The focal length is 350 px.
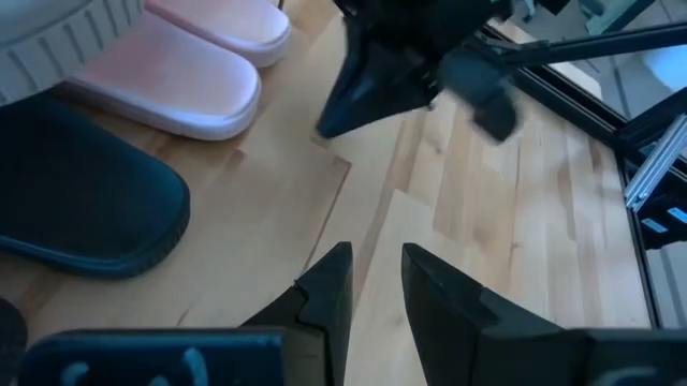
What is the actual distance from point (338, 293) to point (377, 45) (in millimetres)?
193

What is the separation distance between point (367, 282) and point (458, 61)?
0.528 ft

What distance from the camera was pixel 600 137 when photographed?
52.3 cm

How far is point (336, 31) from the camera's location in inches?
15.39

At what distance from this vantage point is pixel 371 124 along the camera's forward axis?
0.34 metres

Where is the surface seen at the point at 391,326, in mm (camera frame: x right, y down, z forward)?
(32, 93, 248)

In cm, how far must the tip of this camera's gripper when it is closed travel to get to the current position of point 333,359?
4.6

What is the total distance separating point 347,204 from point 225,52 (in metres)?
0.15

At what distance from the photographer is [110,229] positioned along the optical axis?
7.11 inches

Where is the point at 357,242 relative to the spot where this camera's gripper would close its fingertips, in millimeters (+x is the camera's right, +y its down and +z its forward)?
(-1, 17, 160)

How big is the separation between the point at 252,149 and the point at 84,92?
11.4cm

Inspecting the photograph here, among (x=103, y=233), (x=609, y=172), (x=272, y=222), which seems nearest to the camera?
(x=103, y=233)

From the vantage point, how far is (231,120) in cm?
24.8

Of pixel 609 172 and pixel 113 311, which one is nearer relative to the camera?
pixel 113 311

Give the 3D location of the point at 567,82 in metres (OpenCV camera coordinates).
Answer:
(0.332, -0.171, 0.517)

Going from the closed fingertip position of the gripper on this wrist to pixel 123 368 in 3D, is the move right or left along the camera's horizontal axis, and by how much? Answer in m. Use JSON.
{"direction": "left", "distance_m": 0.033}

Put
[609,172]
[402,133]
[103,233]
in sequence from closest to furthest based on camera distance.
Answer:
[103,233] < [402,133] < [609,172]

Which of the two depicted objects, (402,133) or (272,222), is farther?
(402,133)

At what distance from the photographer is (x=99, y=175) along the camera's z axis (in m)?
0.19

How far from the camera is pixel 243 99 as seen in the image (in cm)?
25.6

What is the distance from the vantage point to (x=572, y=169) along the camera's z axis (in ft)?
1.48

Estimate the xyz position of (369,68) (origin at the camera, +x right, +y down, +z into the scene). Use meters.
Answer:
(0.015, -0.083, 0.226)

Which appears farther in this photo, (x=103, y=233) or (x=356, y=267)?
(x=356, y=267)

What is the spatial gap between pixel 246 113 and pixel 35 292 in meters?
0.16

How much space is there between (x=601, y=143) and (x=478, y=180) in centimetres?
30.4

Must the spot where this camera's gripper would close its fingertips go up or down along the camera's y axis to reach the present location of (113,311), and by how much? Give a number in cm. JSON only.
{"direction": "down", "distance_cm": 4.4}

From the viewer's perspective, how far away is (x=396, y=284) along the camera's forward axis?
26.6 cm
